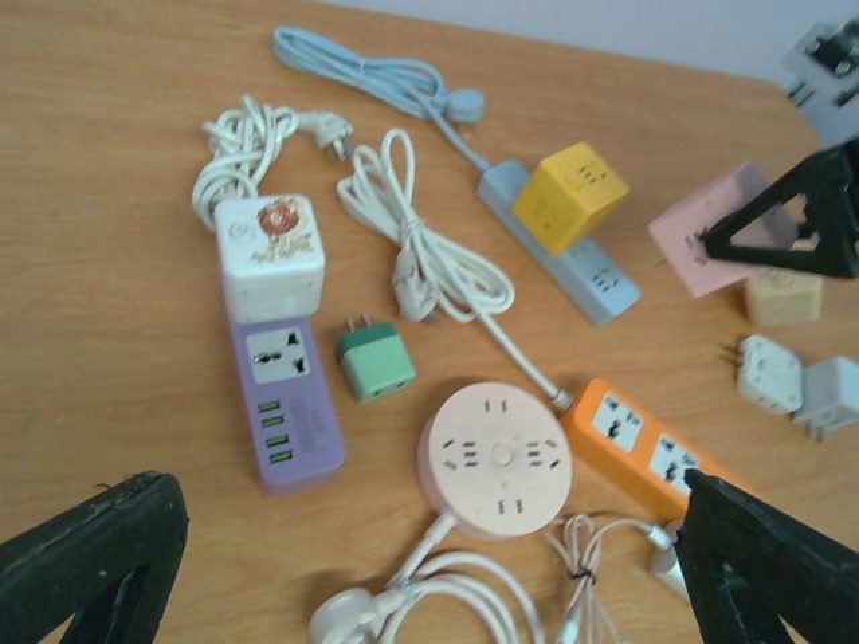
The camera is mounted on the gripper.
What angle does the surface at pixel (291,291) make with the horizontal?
87 deg.
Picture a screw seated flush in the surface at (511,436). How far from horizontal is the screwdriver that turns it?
90 deg.
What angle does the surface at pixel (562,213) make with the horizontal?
88 deg.
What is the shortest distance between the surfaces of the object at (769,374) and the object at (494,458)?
21 cm.
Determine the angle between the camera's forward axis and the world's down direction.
34 deg.
